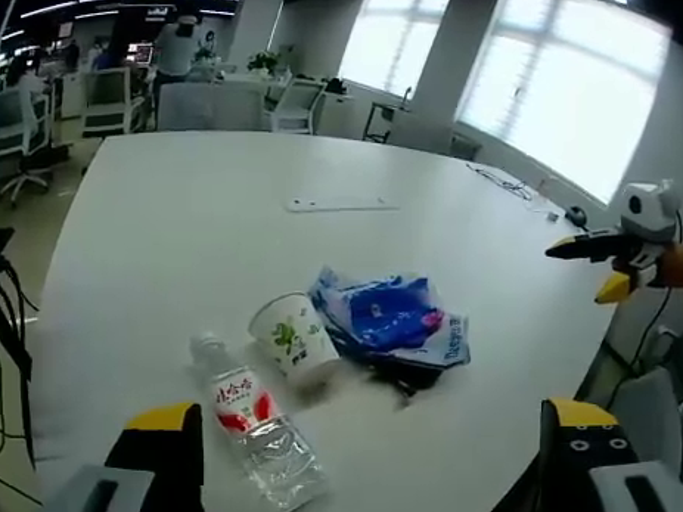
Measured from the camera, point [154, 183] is 56.6 centimeters away.
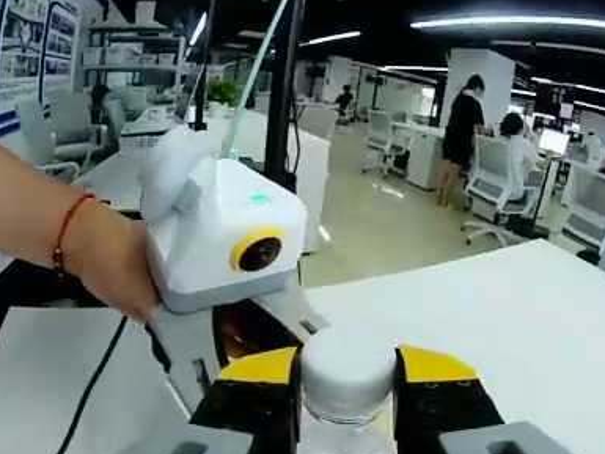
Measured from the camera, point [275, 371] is 9.6 centimeters away.
